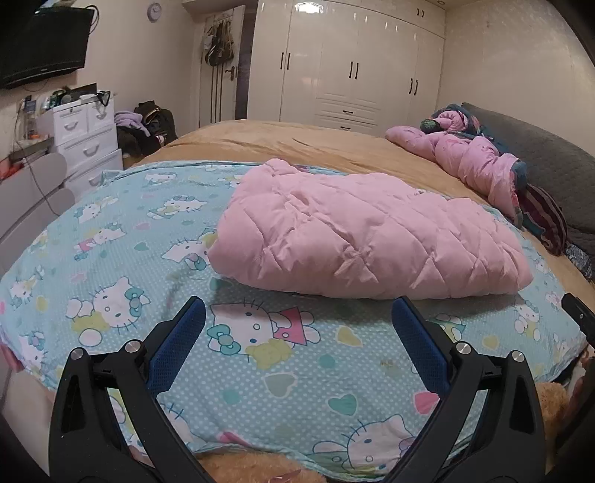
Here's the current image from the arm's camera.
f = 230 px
Prompt: Report the depth value at the pink quilted garment @ (357, 237).
Response: approximately 0.25 metres

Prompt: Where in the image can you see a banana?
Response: can't see any banana

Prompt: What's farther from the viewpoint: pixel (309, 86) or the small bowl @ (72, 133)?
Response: small bowl not found

